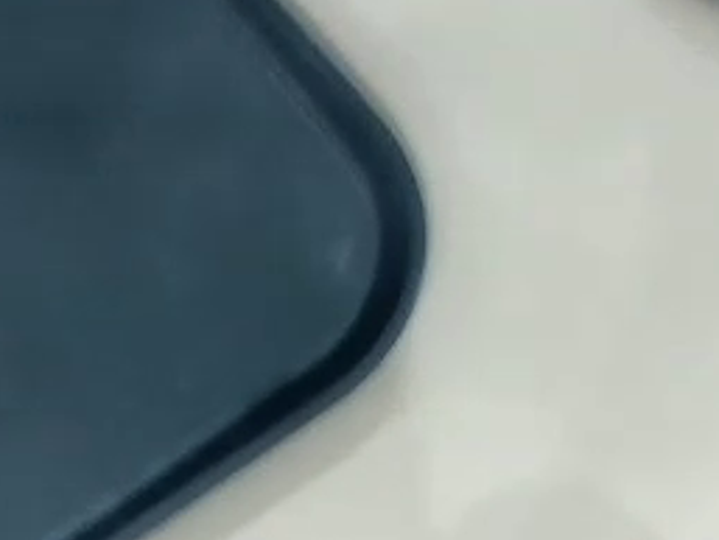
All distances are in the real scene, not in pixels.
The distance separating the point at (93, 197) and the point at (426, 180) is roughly 10.2 cm.
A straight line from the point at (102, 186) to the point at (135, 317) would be 4.3 cm long.
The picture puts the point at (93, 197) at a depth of 30.3 cm.
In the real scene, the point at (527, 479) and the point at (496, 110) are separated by 11.4 cm, point to point.
